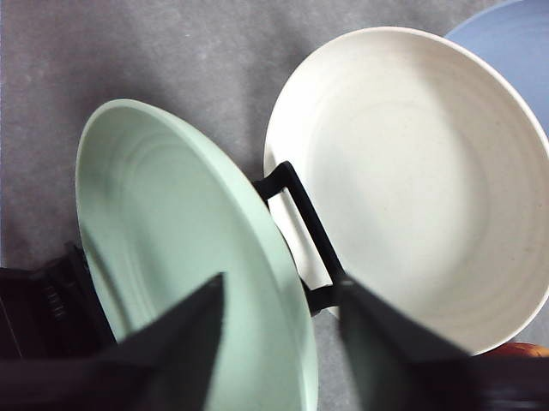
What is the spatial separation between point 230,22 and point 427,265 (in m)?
0.283

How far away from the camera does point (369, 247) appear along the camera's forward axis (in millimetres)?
269

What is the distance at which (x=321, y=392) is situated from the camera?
0.307m

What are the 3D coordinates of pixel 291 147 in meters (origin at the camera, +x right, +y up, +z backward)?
(0.008, 0.043, -0.282)

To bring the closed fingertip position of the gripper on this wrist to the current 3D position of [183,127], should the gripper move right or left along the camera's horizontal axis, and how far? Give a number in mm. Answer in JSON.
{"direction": "left", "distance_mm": 37}

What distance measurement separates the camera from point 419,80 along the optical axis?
0.683 feet

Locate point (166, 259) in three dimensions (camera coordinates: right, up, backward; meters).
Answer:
(-0.065, -0.030, -0.223)

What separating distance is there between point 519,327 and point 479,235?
1.89 inches

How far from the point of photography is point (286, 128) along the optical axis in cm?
27.5

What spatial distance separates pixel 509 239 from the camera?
19.0 cm

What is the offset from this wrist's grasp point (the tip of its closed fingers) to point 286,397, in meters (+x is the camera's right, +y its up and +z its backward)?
(0.003, -0.051, -0.026)

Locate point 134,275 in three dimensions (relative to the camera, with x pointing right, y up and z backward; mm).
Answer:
(-94, -44, -251)

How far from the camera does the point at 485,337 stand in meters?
0.206

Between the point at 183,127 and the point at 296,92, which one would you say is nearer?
the point at 183,127

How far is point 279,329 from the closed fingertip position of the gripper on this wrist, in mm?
33

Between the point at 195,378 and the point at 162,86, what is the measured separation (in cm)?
29.0

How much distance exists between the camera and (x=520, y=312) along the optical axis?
0.189 metres

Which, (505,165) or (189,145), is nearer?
(189,145)

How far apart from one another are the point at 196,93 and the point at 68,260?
172mm

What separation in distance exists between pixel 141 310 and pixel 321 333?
0.146 metres

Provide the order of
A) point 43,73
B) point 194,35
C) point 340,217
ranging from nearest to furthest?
point 340,217, point 43,73, point 194,35

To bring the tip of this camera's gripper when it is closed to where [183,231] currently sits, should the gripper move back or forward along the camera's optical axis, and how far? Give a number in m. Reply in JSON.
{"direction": "forward", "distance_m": 0.071}

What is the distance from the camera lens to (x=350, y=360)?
0.379 feet

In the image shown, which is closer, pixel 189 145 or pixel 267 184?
pixel 189 145

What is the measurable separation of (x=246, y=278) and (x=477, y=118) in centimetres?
13.4

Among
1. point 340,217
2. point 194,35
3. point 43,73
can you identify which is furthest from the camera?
point 194,35

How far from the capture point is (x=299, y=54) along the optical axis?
0.381 m
